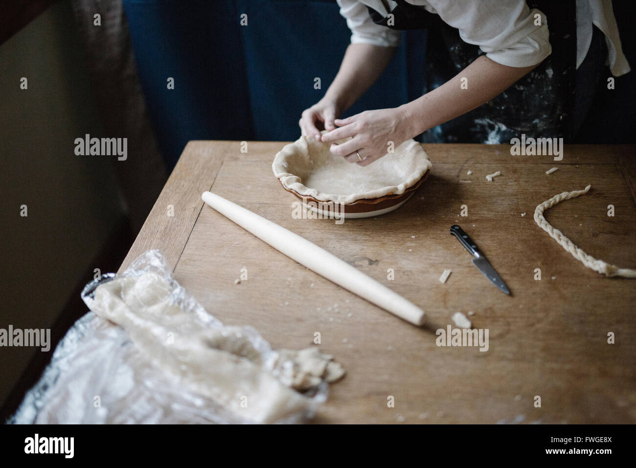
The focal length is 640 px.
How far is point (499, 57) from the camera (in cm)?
111.1
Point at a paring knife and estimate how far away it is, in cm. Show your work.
Position in the image: (479, 258)
Endpoints: (452, 225), (508, 293)
Size in pixels = sqrt((508 - 452)^2 + (293 - 225)^2) = 88 px
Physical size: about 13.7 cm
Depth = focal length * physical size / size in pixels = 640 * 13.7 / 88 = 99.6 cm
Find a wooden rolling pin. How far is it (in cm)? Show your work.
Position in the image: (317, 258)
Endpoints: (203, 194), (422, 319)
Size in pixels = sqrt((422 - 203)^2 + (319 - 194)^2) = 252 px
Physical size: about 38.7 cm
Depth = focal length * physical size / size in pixels = 640 * 38.7 / 252 = 98.3 cm
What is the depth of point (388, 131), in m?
1.132
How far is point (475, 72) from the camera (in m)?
1.133
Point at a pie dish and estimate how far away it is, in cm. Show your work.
Position in the image: (349, 177)
Endpoints: (274, 173), (423, 180)
Size in pixels = sqrt((423 - 274)^2 + (180 - 173)^2) = 149 px
Physical size: about 27.4 cm
Depth = focal length * physical size / size in pixels = 640 * 27.4 / 149 = 117.7 cm
